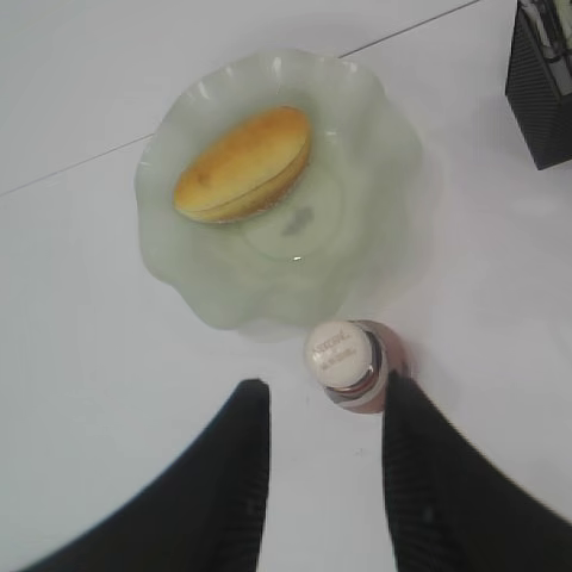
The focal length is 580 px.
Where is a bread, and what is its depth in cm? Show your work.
Location: (244, 162)
Edge pixels: (190, 219), (308, 119)
Span in the image = √((308 − 190)² + (219 − 119)²) = 155 px
Physical span ≈ 11.6 cm
Depth = focal length × physical span ÷ span in the image = 580 × 11.6 ÷ 155 = 43.4 cm
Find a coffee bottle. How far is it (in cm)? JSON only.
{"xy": [347, 361], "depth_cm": 27.5}
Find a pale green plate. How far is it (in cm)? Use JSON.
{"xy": [197, 268], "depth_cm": 44.7}
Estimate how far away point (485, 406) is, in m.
0.41
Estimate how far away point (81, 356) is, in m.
0.49
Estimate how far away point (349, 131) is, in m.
0.47
